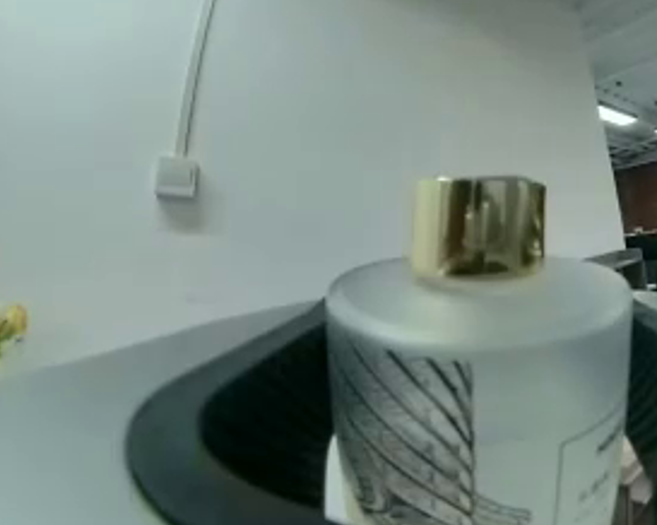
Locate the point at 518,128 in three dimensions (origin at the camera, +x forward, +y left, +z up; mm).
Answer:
(1203, -713, 492)

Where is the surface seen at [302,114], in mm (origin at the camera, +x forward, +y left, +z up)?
(945, 87, 378)

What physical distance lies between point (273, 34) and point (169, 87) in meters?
0.308

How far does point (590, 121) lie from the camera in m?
1.378

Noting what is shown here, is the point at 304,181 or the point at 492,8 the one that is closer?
the point at 304,181

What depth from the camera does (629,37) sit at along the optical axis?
1.511 meters

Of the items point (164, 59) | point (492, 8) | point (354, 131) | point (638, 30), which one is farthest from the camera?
point (638, 30)

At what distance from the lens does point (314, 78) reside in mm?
951

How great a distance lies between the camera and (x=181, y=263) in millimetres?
878

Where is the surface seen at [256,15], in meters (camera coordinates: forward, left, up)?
(0.892, 0.247, 0.638)

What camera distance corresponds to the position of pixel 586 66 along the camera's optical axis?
138.5cm

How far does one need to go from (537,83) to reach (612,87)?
1822 mm

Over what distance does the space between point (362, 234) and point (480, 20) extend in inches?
39.70

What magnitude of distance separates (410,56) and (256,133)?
567 millimetres

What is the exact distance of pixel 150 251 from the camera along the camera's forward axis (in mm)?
859

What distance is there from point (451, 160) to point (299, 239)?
1.775ft

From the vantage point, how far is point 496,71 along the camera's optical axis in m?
1.171

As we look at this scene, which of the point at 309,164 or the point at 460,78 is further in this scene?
the point at 460,78

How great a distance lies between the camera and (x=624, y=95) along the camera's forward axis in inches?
87.85

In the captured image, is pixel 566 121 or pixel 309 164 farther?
pixel 566 121

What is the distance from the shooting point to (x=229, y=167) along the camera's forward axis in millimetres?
901

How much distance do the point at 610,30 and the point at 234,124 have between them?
232.6 cm

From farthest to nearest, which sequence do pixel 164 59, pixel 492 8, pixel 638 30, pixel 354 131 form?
pixel 638 30
pixel 492 8
pixel 354 131
pixel 164 59
